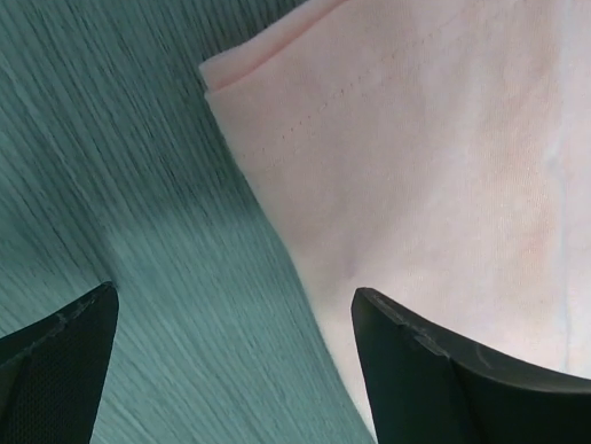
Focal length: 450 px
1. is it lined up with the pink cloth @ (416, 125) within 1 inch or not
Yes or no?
No
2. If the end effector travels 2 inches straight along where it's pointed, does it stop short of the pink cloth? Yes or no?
No
